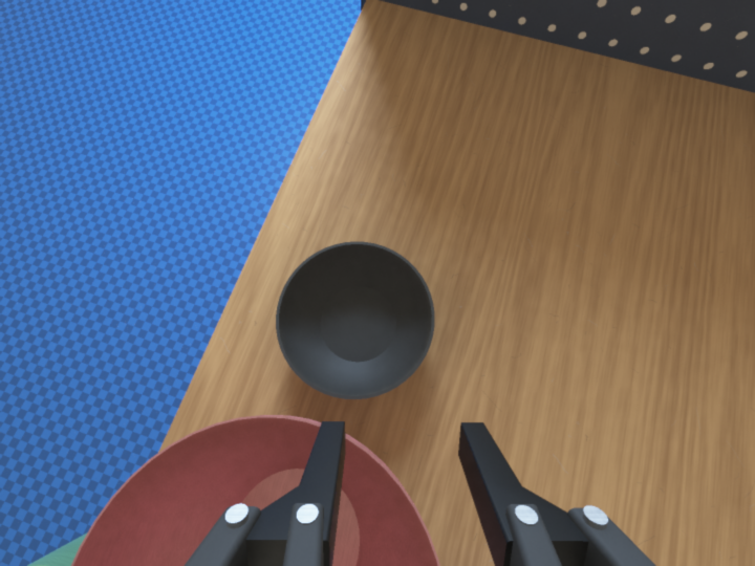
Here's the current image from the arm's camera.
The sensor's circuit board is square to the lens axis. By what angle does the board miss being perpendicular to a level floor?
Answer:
75°
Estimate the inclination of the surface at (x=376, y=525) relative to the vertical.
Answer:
40°
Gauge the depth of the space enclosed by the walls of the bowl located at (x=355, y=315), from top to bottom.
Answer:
48 mm
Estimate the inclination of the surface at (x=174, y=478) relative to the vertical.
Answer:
24°
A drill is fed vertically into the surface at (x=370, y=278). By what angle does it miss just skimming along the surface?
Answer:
53°
